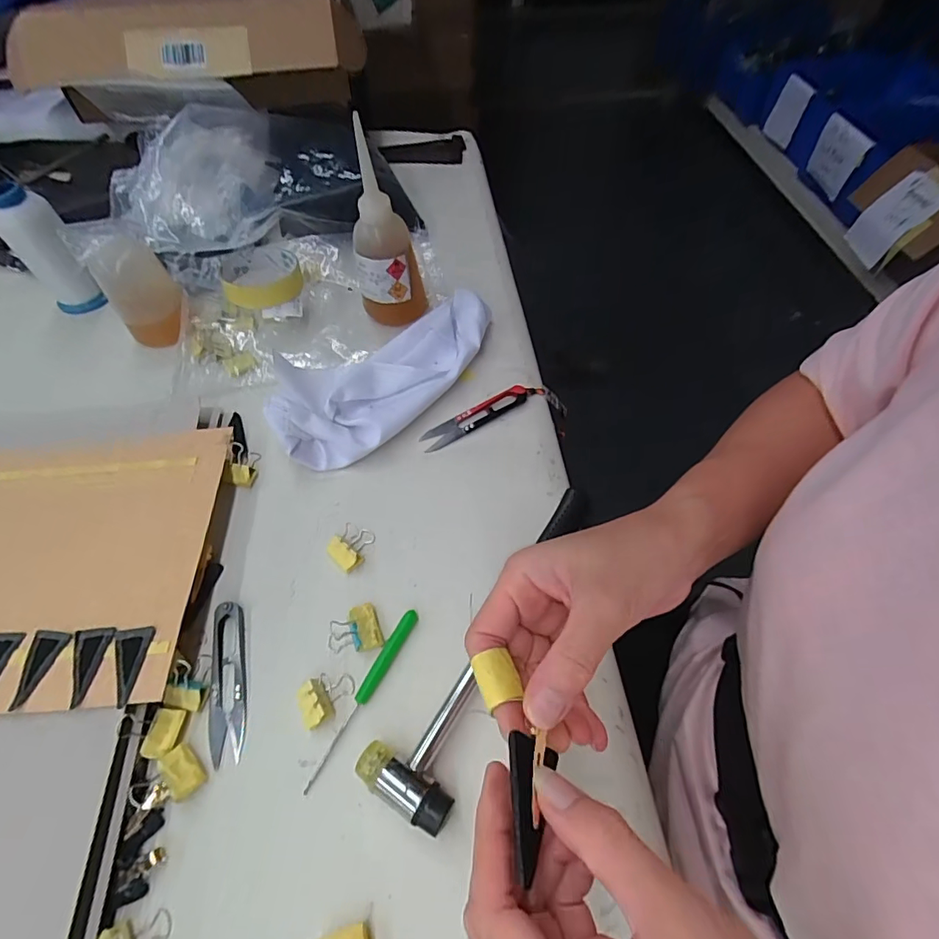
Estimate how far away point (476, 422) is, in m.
0.445
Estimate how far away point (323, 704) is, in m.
0.322
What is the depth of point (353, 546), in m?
0.368
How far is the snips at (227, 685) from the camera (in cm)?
33.8
